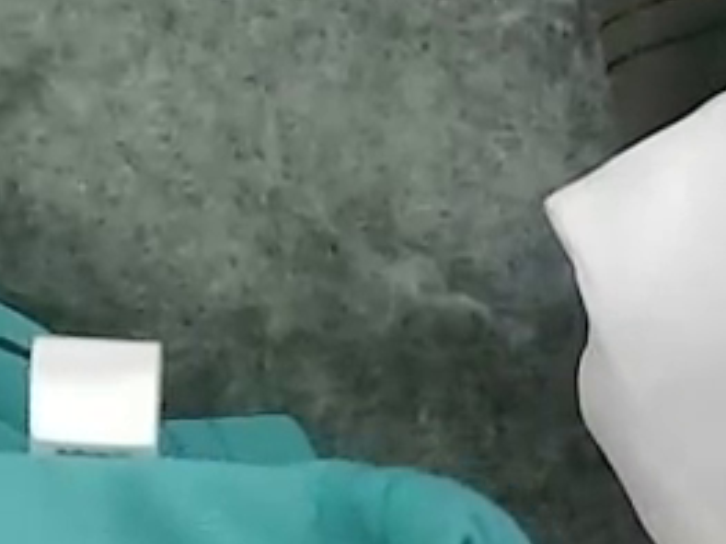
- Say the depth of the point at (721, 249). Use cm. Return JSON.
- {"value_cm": 16.8}
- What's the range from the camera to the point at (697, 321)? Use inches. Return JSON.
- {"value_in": 6.5}
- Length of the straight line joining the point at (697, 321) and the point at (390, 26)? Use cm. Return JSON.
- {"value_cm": 7.2}
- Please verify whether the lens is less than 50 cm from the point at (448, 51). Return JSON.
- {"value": true}
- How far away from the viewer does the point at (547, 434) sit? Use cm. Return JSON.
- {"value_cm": 19.4}
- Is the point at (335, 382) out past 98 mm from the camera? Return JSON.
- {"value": true}
